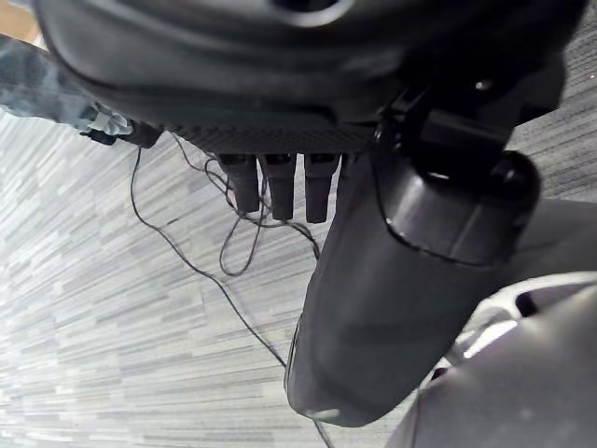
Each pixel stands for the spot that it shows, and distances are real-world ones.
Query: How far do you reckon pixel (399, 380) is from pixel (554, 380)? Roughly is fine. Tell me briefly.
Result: From pixel (399, 380) to pixel (554, 380) it is 0.04 m.
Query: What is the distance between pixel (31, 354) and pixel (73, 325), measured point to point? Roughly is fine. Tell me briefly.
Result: Straight-line distance, pixel (31, 354) to pixel (73, 325): 0.52 m.
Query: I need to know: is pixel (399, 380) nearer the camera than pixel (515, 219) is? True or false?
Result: False.
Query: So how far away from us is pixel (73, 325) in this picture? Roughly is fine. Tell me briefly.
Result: Pixel (73, 325) lies at roughly 1.18 m from the camera.
